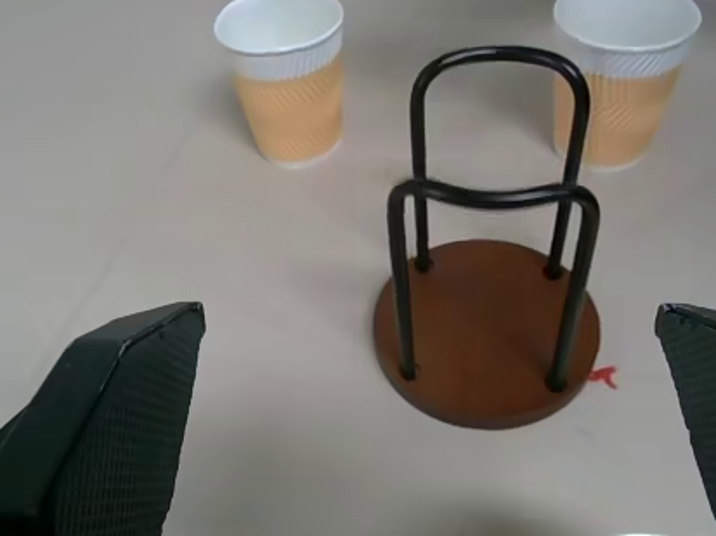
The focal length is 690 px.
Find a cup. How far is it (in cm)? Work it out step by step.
Pixel: (281, 33)
Endpoints: (233, 77), (342, 77)
Apparent size = 342 − 233 = 109 px
Physical size ≈ 6.3 cm
Depth = focal length × physical size / apparent size = 690 × 6.3 / 109 = 39.9 cm
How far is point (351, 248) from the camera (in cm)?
38.0
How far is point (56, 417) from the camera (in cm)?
6.7
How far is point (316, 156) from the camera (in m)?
0.436
